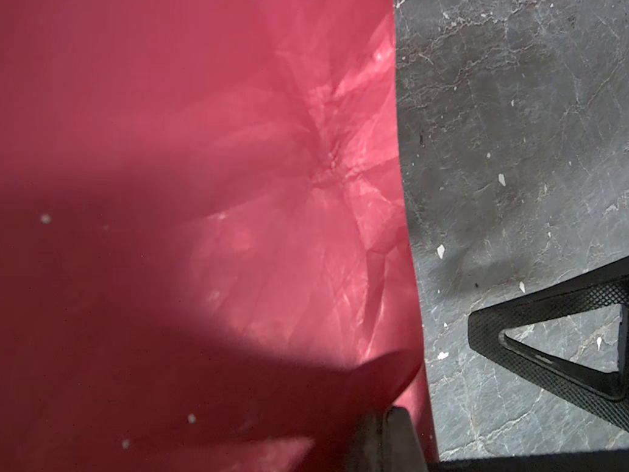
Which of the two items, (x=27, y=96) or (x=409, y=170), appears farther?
(x=409, y=170)

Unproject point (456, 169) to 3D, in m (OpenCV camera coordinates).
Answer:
(0.069, -0.031, 0.188)

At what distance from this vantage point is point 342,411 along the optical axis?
9.1 cm

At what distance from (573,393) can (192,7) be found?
17.8cm

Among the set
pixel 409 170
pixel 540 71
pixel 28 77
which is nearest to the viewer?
pixel 28 77

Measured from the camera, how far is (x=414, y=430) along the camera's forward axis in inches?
3.54

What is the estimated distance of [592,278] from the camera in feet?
0.463

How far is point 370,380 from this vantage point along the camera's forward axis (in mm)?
92

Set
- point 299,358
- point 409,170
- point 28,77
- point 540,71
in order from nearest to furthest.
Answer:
point 28,77 < point 299,358 < point 409,170 < point 540,71

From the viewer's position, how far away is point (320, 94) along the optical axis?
7.8cm

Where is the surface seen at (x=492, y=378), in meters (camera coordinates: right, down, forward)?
(0.095, 0.070, 0.207)

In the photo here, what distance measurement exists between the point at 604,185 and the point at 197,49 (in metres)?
0.254

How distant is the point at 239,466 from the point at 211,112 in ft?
0.202

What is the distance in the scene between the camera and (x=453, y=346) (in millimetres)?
197

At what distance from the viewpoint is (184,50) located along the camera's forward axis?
0.067 meters

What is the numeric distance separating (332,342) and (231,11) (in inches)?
2.40

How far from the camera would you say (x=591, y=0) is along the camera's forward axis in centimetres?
21.0

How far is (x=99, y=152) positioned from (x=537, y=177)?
21.0cm

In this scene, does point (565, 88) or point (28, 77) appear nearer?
point (28, 77)

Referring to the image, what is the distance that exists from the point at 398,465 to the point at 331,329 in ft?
0.089

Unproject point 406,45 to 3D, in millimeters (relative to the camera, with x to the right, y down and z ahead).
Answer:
(42, -80, 174)

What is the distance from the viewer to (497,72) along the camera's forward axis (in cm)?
19.1

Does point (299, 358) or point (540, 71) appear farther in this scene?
point (540, 71)
